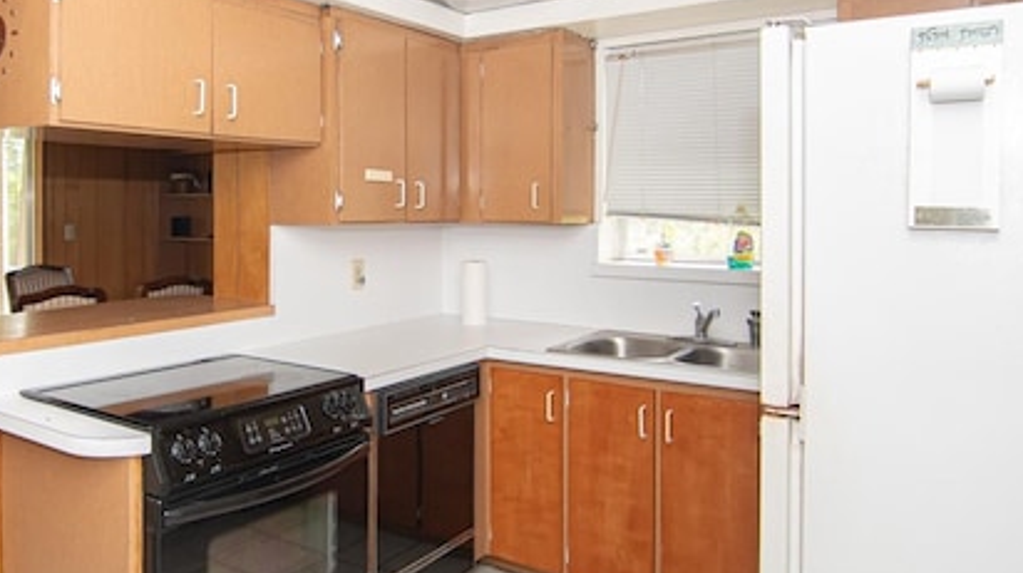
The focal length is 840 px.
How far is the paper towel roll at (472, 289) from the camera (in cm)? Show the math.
Endpoints: (474, 259), (474, 326)
True size: about 30.5 cm
Size in pixels = 326 - 259 = 67 px
Depth = focal length * true size / size in pixels = 840 * 30.5 / 67 = 382.4 cm
